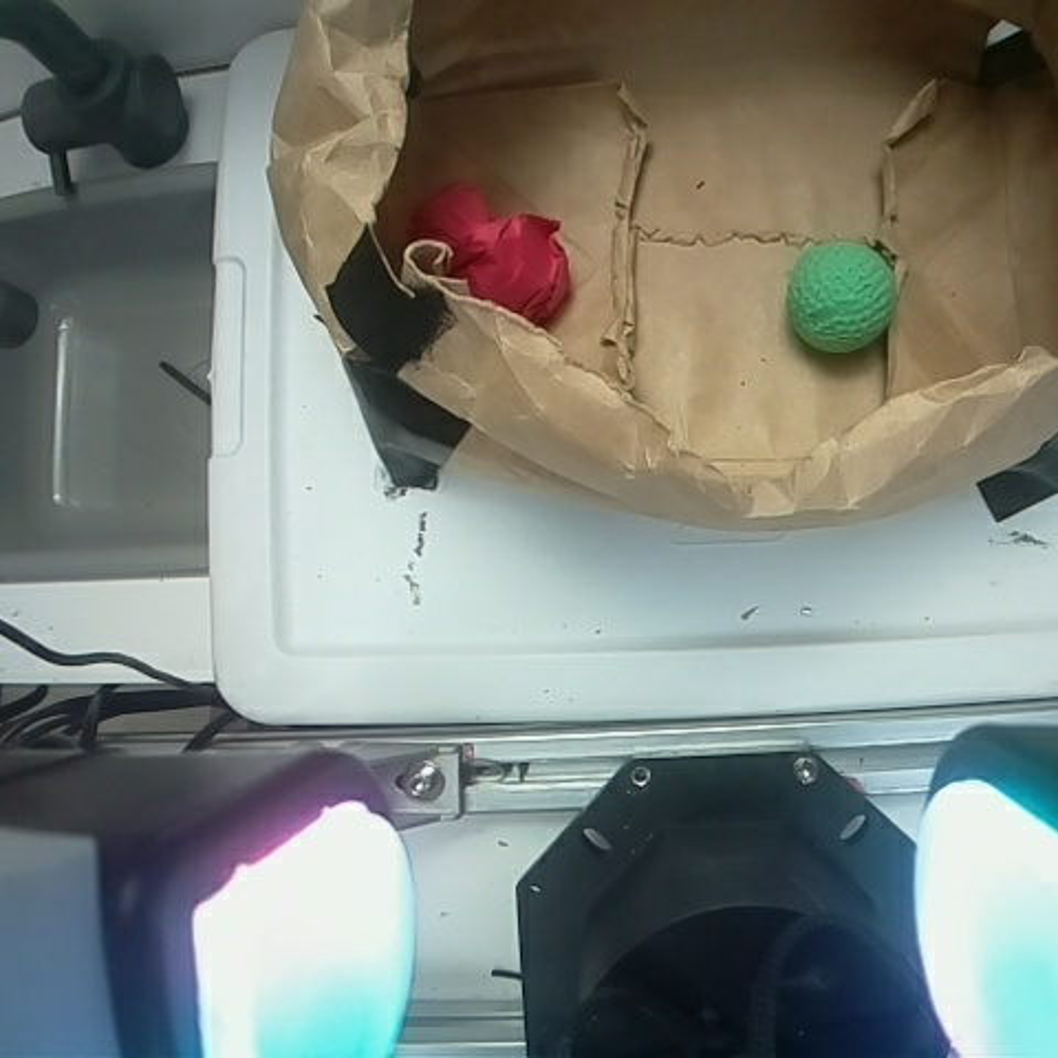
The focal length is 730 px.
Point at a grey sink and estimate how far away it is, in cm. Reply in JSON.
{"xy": [76, 397], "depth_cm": 35.3}
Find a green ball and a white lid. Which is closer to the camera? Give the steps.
Green ball: pixel (840, 294), depth ≈ 25.3 cm
White lid: pixel (715, 605), depth ≈ 28.3 cm
Comparison: 25.3 < 28.3
Answer: green ball
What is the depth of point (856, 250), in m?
0.257
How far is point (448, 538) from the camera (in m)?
0.288
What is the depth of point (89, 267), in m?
0.339
